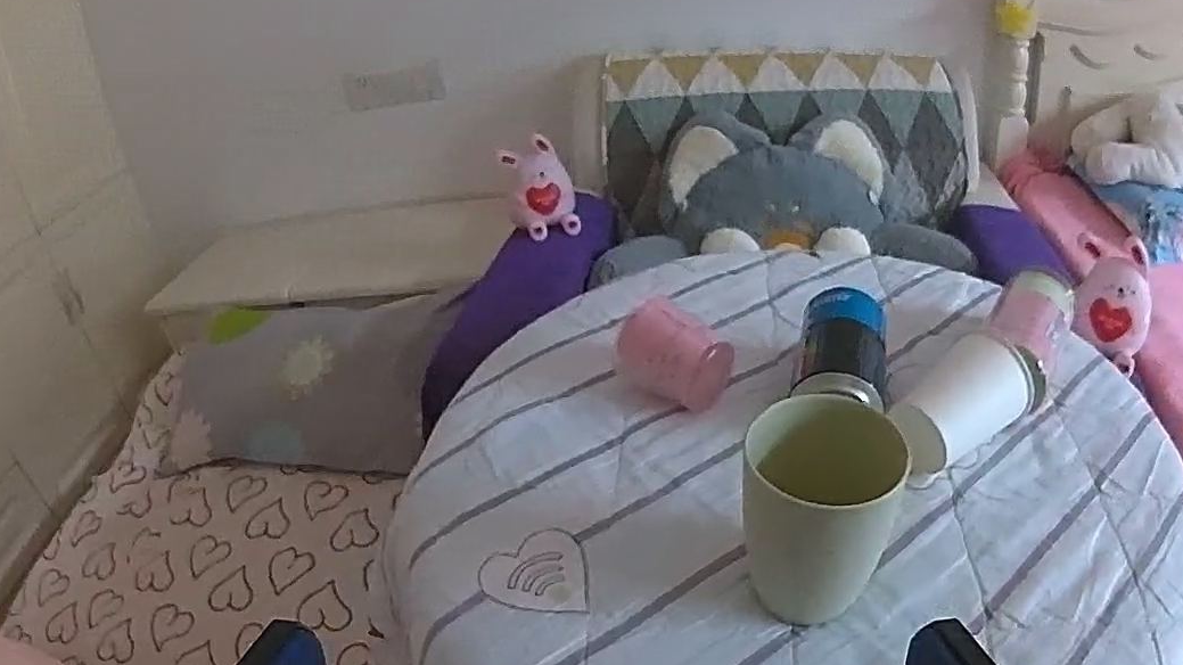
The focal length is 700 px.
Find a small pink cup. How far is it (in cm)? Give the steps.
Position in the image: (672, 354)
Endpoints: (622, 319), (718, 394)
Apparent span = √((718 − 622)² + (394 − 319)²) = 122 px
Physical span ≈ 8.6 cm
Distance = focal length × physical span / apparent span = 700 × 8.6 / 122 = 49.3 cm
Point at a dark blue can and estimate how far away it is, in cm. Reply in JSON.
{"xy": [841, 346], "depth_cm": 44.7}
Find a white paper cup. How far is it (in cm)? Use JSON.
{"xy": [968, 392], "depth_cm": 40.6}
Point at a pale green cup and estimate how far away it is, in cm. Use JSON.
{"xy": [822, 511], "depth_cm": 28.9}
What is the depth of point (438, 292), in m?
1.229
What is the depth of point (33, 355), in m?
1.370
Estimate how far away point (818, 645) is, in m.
0.345
